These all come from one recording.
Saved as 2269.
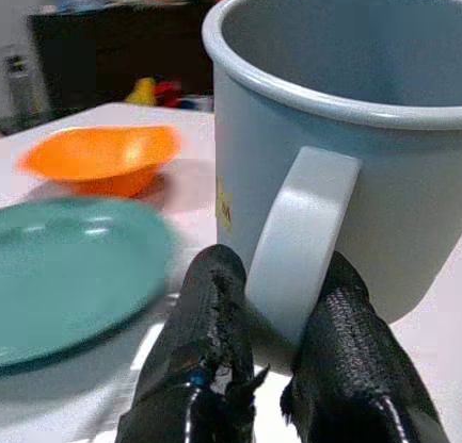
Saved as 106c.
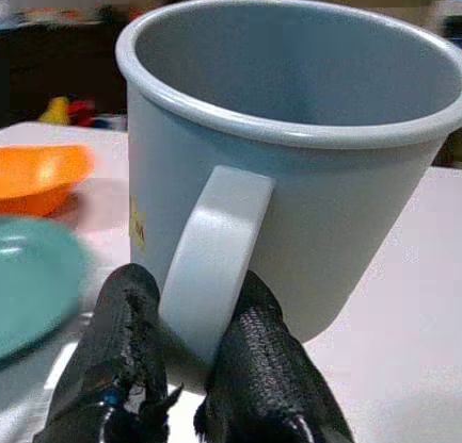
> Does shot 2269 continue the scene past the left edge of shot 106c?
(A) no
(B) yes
B
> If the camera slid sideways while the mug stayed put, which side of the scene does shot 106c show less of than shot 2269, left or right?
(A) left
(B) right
A
